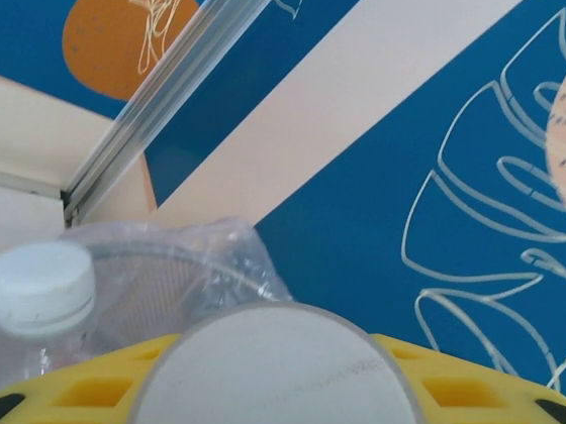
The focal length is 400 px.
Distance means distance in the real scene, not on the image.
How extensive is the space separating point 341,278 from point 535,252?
0.407 feet

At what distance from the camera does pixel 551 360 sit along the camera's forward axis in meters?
0.208

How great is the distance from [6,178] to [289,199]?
15.78 inches

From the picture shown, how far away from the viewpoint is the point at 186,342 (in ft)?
0.204

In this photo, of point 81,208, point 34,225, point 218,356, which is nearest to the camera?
point 218,356

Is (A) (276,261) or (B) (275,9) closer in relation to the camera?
(A) (276,261)

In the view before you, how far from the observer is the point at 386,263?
276 millimetres

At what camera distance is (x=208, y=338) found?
0.063 metres

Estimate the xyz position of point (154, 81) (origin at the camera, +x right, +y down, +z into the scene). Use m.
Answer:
(-0.157, -0.160, 0.477)

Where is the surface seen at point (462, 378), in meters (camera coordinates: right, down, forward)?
(0.032, 0.030, 0.071)

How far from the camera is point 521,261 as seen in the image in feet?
0.742

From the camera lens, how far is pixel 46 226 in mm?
491

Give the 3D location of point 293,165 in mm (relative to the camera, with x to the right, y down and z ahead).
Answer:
(9, -41, 349)

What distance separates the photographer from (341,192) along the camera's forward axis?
1.023 ft

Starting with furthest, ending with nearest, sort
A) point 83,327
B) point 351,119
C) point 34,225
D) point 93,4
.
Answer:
point 34,225 → point 93,4 → point 351,119 → point 83,327

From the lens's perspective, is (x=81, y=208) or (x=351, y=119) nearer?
(x=351, y=119)

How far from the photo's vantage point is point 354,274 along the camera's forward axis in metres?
0.290

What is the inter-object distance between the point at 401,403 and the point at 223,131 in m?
0.389

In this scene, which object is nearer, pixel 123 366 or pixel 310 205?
pixel 123 366

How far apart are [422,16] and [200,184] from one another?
0.260m

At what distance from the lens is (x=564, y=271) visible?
8.39 inches

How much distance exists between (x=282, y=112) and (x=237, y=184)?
3.21 inches

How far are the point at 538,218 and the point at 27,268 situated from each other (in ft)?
0.812
